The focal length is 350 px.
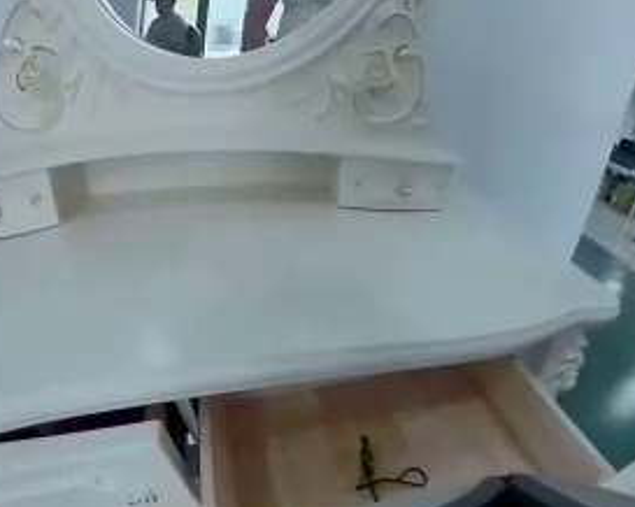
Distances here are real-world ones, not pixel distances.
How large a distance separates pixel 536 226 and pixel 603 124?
0.332 metres

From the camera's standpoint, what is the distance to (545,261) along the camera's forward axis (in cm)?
42.6

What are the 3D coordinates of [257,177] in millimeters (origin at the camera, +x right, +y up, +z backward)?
(-96, 117, -598)

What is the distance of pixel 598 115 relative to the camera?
26.37 inches

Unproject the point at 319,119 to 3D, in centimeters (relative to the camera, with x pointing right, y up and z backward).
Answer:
(-0.5, 21.3, -59.1)

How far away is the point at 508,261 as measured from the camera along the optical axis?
0.424 metres

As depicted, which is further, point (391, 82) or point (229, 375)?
point (391, 82)

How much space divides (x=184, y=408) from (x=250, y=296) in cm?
11.5

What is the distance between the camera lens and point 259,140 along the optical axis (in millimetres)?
532

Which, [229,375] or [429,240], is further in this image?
[429,240]

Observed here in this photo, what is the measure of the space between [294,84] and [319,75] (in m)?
0.041

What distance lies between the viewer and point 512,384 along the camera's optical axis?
329 millimetres

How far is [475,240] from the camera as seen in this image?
0.476 meters

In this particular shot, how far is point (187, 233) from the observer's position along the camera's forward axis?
0.476m

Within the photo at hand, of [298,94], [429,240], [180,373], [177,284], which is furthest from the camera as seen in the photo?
[298,94]

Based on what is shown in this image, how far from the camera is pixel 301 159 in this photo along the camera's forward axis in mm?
572

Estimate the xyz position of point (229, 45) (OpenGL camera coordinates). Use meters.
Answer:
(-0.151, 0.309, -0.552)

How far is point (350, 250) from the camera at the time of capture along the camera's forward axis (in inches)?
17.40

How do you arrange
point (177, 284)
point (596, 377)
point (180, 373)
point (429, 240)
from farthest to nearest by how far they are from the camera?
point (596, 377) > point (429, 240) > point (177, 284) > point (180, 373)

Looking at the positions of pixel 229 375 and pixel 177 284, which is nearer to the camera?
pixel 229 375

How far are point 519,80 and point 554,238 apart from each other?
1.525ft

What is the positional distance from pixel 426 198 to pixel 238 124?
0.309m

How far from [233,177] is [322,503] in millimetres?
470
